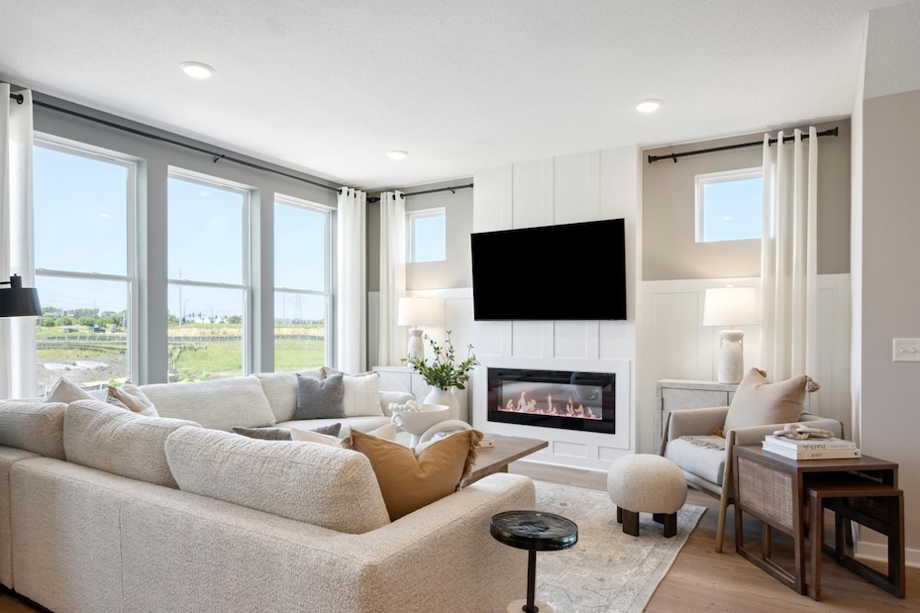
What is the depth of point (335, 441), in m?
2.04
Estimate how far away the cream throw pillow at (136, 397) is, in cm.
325.2
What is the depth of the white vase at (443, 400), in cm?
432.4
